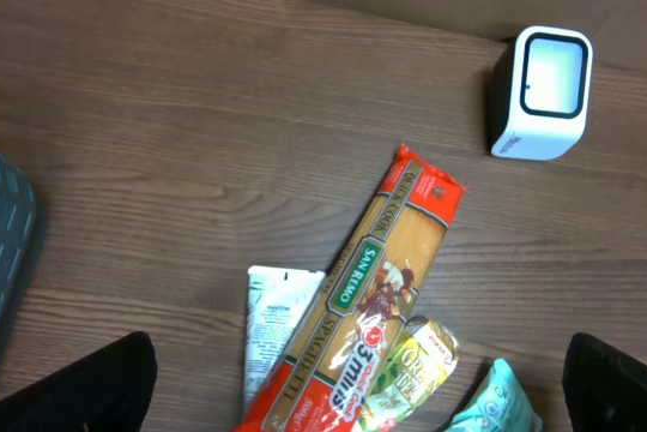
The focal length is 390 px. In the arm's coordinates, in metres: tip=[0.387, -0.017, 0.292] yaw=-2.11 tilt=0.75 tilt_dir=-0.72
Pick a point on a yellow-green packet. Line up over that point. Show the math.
Yellow-green packet: at (419, 366)
Going straight down, the gripper lands at: (305, 335)
Error right in the image ≈ 0.102 m
Error up in the image ≈ -0.026 m
Image right, in the arm's axes = (cos(yaw), sin(yaw)) = (cos(-2.11), sin(-2.11)) = (-0.513, -0.858)
Image up, in the arm's axes = (-sin(yaw), cos(yaw)) = (0.858, -0.513)
Move = error right × image right + error up × image up = 0.102 × (-0.513, -0.858) + (-0.026) × (0.858, -0.513) = (-0.075, -0.074) m
Target = tip + move = (0.387, -0.017) + (-0.075, -0.074) = (0.312, -0.091) m
Distance to move = √((-0.075)² + (-0.074)²) = 0.105 m
Lined up before the move (within 0.02 m)? 0.105 ≥ 0.02, so no
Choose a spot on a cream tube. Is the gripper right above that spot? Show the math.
Cream tube: at (282, 287)
Going straight down, the gripper lands at: (305, 335)
Error right in the image ≈ -0.022 m
Error up in the image ≈ 0.043 m
Image right, in the arm's axes = (cos(yaw), sin(yaw)) = (cos(-2.11), sin(-2.11)) = (-0.513, -0.858)
Image up, in the arm's axes = (-sin(yaw), cos(yaw)) = (0.858, -0.513)
Move = error right × image right + error up × image up = -0.022 × (-0.513, -0.858) + 0.043 × (0.858, -0.513) = (0.048, -0.003) m
Target = tip + move = (0.387, -0.017) + (0.048, -0.003) = (0.435, -0.020) m
Distance to move = √(0.048² + (-0.003)²) = 0.048 m
Lined up (within 0.02 m)? 0.048 ≥ 0.02, so no
